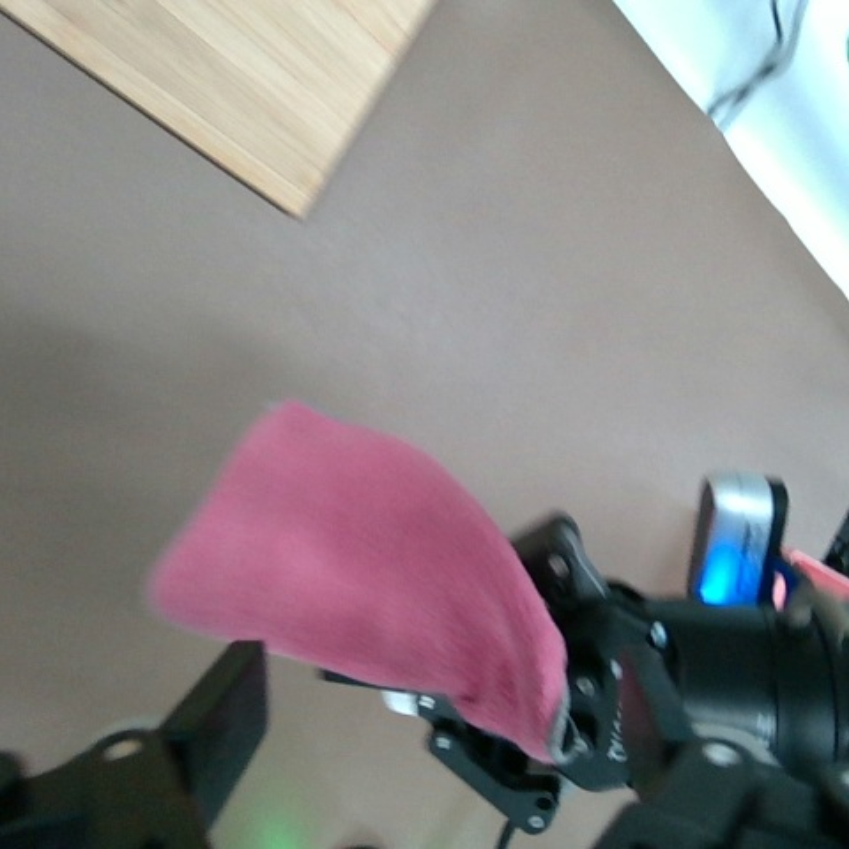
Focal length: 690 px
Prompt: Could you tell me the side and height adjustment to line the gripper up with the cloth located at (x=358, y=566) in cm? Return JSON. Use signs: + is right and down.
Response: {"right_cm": -2.6, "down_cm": -2.1}

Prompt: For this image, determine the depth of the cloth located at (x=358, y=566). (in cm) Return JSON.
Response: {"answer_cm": 19.5}

